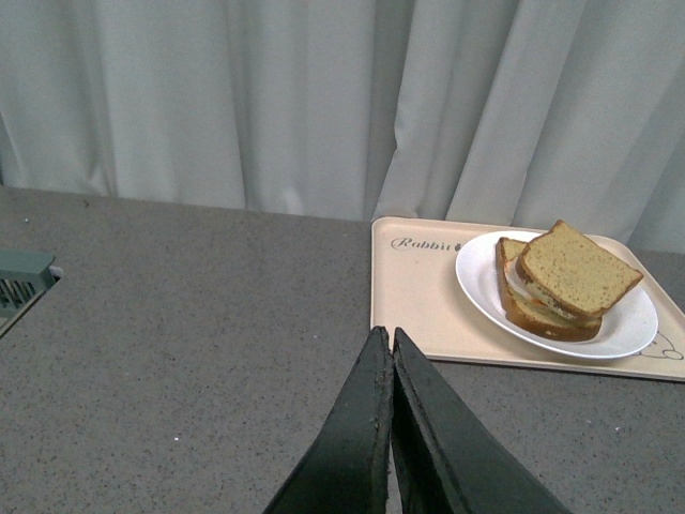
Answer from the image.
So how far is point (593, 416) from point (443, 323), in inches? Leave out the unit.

6.5

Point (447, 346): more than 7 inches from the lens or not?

Yes

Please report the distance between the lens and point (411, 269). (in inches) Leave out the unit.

22.0

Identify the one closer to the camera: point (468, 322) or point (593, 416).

point (593, 416)

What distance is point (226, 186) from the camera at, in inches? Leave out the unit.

25.2

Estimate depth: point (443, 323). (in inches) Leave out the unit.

18.8

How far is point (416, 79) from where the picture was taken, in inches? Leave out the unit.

20.1

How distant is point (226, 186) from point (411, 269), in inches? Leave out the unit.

11.9

